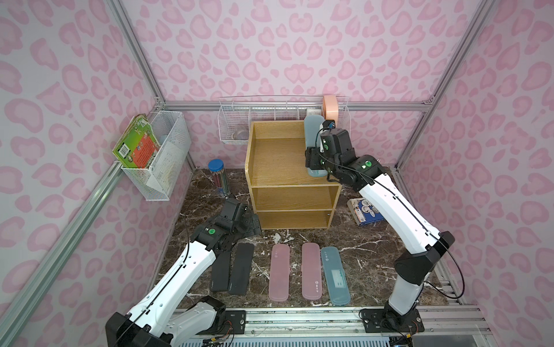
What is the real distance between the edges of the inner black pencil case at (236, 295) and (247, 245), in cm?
19.9
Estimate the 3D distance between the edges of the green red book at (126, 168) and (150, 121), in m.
0.19
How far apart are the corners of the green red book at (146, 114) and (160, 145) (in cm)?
13.0
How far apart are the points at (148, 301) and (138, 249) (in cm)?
52.1
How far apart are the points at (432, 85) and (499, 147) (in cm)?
38.3
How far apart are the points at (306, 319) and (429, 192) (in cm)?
80.7
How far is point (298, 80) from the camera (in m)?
0.92
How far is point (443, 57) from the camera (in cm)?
84.3
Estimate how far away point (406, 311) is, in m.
0.62
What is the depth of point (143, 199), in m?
0.82
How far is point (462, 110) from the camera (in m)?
0.84
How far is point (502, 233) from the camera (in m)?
0.69
